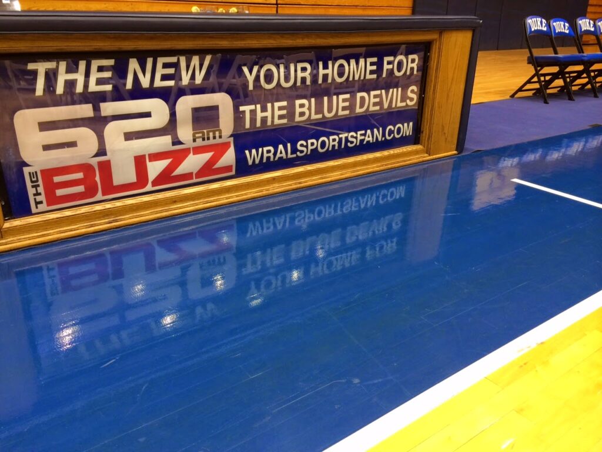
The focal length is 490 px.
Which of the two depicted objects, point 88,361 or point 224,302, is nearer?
point 88,361

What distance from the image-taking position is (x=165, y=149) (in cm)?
218

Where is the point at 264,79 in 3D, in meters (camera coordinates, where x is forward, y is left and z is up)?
(2.34, 0.18, 0.70)

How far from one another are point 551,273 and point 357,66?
1439 mm

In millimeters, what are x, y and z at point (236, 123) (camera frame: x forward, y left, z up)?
(2314, 308, 483)

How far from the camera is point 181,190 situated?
2264 millimetres

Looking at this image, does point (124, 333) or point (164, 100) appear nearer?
point (124, 333)

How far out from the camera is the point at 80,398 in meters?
1.25

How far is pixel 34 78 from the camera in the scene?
1.80 meters

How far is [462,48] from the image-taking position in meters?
2.96

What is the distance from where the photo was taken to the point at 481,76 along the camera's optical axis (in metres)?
6.86

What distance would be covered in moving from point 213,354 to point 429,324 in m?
0.68

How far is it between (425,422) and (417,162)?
82.6 inches

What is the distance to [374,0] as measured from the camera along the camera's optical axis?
7426 millimetres

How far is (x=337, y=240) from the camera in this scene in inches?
82.4

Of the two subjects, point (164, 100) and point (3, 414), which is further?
point (164, 100)

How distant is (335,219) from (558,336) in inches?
42.1

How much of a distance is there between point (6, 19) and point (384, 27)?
173 centimetres

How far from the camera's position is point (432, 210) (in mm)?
2404

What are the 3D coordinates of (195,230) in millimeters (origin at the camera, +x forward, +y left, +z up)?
(2150, 465, -19)

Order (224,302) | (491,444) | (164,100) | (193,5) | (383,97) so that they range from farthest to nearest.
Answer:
(193,5), (383,97), (164,100), (224,302), (491,444)

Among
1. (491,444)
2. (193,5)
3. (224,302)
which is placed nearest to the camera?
(491,444)

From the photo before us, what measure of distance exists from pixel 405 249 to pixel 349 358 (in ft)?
2.45
